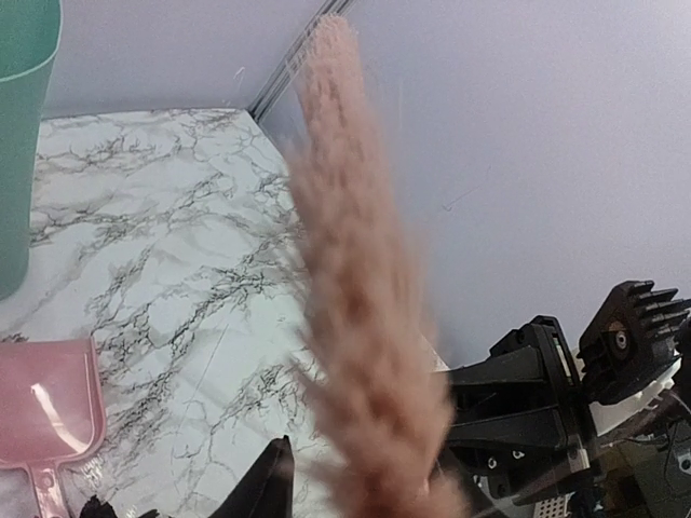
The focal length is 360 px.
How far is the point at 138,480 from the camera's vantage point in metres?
0.261

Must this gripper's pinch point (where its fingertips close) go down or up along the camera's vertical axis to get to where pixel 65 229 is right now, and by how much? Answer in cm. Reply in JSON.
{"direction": "up", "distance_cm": 9.7}

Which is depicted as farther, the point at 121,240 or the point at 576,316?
the point at 576,316

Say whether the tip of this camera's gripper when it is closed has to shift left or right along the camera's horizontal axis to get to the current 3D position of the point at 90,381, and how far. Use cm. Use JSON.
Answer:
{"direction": "left", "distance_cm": 25.8}

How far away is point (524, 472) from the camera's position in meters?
0.161

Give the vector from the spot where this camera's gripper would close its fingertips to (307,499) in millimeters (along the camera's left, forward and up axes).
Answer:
(53, 265, -214)

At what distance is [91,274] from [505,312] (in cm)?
65.6

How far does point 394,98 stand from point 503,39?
231mm

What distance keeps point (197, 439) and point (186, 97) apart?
59.2 cm

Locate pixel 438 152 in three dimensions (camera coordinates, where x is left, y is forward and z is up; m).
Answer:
(-0.155, 0.618, 0.203)

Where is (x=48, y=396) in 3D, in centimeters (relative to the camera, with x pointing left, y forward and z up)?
(28.6, 24.5, -12.3)

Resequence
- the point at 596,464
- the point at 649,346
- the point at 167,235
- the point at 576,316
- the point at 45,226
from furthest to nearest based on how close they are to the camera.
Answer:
the point at 576,316 → the point at 167,235 → the point at 45,226 → the point at 596,464 → the point at 649,346

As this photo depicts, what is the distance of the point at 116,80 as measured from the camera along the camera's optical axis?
17.53 inches

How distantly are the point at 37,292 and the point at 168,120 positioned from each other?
39.7 cm

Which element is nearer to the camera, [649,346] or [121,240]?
[649,346]

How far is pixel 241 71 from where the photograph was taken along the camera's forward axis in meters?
0.637

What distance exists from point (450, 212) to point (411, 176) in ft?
0.322

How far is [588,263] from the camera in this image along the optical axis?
53.1 centimetres

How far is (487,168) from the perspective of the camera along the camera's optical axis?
582 mm

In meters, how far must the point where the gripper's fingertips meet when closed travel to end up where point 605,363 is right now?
0.107

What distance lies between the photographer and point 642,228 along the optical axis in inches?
18.29

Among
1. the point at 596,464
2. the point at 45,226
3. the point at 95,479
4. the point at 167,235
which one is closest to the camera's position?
the point at 596,464

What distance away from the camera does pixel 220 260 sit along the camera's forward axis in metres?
0.477

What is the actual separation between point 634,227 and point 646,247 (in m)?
0.042

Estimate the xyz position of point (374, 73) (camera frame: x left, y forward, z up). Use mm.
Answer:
(-42, 631, 368)

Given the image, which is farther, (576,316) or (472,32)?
(576,316)

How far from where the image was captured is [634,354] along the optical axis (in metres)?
0.103
